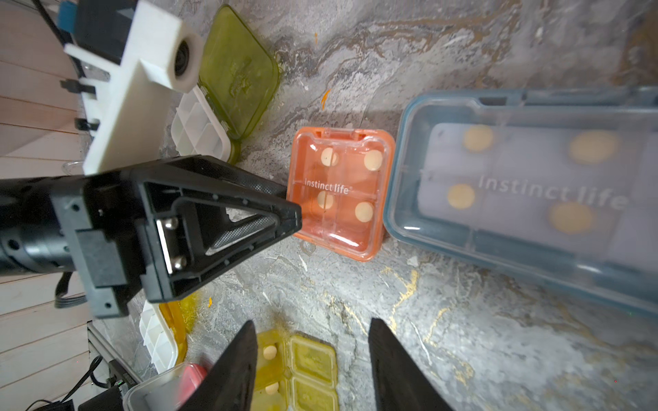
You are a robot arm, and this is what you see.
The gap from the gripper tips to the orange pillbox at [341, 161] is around 8.7 cm.
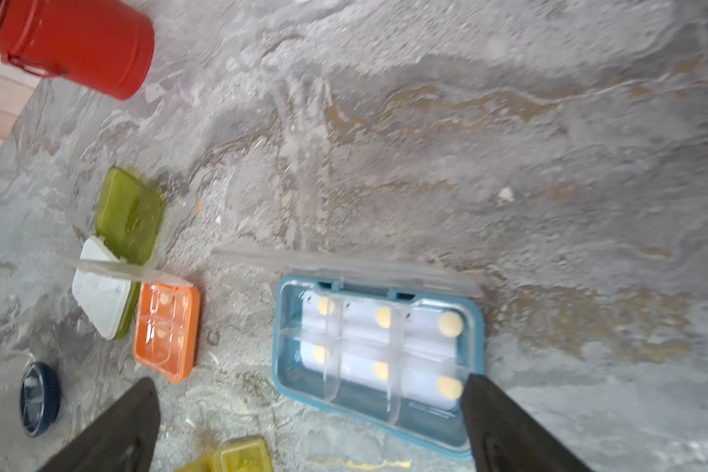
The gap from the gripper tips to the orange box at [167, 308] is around 21.8 cm.
